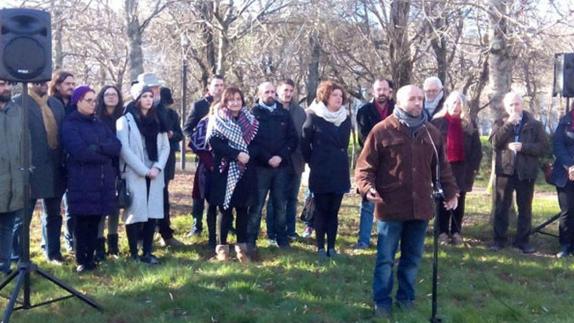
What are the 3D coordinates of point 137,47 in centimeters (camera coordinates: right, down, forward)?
(-327, -248, 1392)

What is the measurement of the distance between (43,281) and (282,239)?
9.25ft

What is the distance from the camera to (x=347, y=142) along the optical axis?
7.34 m

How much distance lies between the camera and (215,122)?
702cm

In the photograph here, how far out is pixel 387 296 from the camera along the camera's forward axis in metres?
5.57

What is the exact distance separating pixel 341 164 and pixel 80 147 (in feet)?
9.26

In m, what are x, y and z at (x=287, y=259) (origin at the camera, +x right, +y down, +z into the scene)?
(0.00, 1.08, 7.07)

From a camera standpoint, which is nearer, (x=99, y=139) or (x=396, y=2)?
(x=99, y=139)

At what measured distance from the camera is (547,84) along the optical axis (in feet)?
88.5

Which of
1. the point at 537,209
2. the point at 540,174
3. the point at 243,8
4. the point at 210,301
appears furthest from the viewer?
the point at 540,174

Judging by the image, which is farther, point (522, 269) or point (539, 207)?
point (539, 207)

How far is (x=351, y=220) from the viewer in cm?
1007

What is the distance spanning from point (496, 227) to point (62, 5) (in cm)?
1012

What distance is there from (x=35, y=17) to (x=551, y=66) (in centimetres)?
1733

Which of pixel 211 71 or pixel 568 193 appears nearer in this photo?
pixel 568 193

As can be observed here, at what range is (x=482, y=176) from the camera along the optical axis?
2073cm

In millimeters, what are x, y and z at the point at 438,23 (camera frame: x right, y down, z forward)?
(3072, -2801, 12978)

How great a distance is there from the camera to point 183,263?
7.00 metres

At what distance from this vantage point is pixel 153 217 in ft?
23.0

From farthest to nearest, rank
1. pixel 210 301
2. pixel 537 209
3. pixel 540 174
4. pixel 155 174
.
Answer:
pixel 540 174
pixel 537 209
pixel 155 174
pixel 210 301

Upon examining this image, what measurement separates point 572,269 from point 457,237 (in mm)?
1525

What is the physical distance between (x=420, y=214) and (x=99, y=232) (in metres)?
3.65

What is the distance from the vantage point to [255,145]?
720cm
